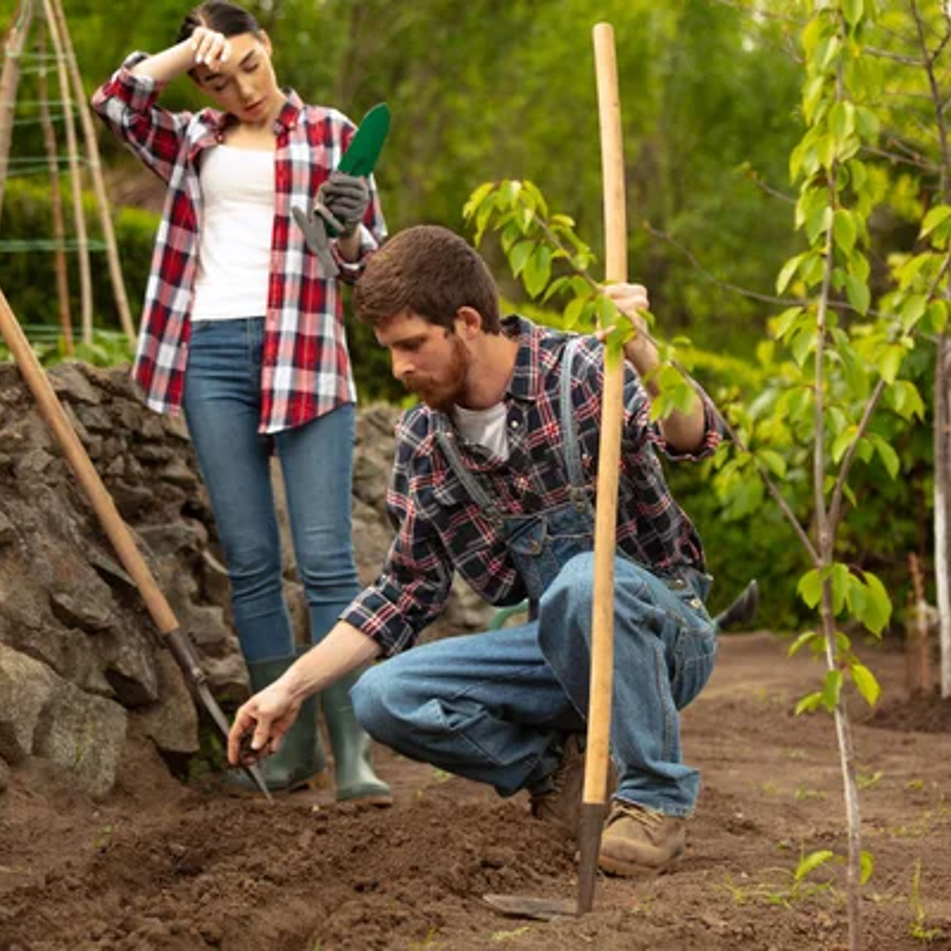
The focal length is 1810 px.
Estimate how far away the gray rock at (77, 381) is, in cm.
509.8
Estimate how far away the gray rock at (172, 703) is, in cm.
483.2
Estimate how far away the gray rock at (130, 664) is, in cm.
474.6
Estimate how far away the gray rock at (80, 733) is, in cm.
448.0
